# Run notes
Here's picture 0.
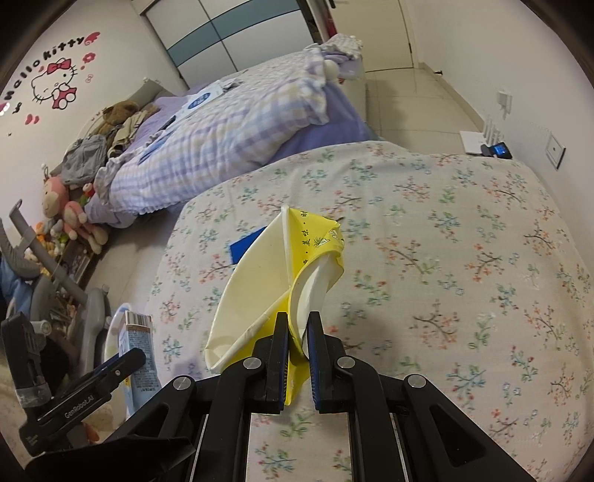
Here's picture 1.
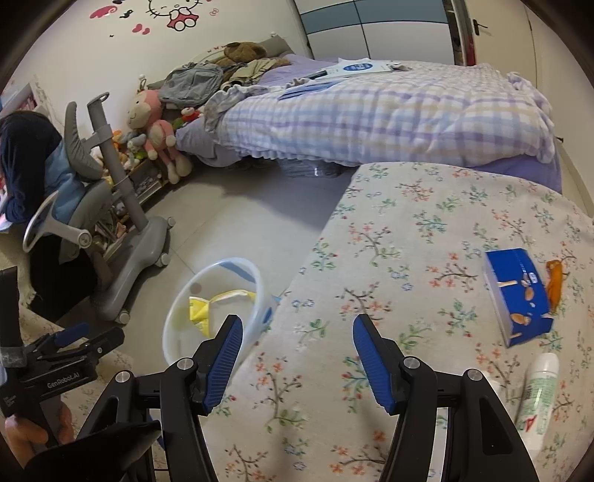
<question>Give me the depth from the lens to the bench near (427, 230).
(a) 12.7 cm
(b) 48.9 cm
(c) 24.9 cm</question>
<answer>c</answer>
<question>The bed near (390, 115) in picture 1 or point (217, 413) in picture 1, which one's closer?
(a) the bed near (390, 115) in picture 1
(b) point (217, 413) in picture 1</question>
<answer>b</answer>
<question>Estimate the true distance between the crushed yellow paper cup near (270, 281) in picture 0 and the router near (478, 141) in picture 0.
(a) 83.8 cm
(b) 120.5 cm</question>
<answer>b</answer>
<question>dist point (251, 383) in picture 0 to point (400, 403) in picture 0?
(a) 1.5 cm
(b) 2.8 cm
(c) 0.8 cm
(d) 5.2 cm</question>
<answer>d</answer>
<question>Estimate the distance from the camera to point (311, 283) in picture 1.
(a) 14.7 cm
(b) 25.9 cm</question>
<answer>b</answer>
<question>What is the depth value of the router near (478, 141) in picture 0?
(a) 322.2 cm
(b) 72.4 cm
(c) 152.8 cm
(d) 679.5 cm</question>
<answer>b</answer>
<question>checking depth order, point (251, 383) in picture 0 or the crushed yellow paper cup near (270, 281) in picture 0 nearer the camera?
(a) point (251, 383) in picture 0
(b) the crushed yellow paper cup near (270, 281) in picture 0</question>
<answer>a</answer>
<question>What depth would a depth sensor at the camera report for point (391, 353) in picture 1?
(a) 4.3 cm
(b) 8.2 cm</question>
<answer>b</answer>
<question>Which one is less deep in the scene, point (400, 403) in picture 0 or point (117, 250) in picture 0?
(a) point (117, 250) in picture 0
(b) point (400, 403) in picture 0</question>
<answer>b</answer>
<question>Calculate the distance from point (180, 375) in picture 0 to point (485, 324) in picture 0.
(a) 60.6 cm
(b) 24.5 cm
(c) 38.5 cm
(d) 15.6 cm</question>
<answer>c</answer>
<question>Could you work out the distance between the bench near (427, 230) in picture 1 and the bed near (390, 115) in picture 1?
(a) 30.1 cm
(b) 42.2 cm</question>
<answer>a</answer>
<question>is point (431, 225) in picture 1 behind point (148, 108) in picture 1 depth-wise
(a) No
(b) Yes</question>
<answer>a</answer>
